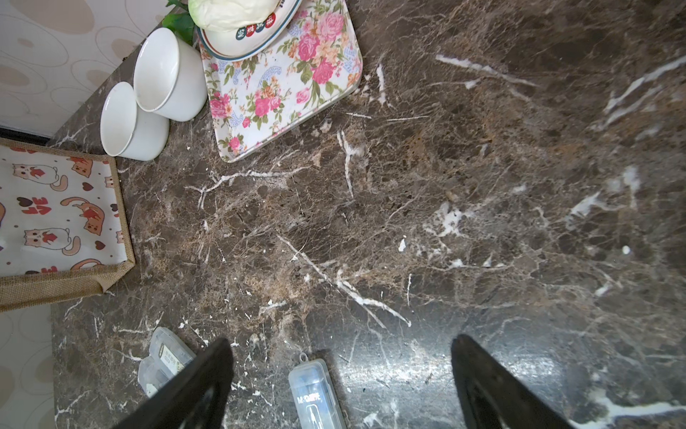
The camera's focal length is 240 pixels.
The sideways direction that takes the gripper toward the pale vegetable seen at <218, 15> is left.
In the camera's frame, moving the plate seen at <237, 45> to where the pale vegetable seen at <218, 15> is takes 1.2 centimetres to the left, 1.7 centimetres up and 2.7 centimetres back.
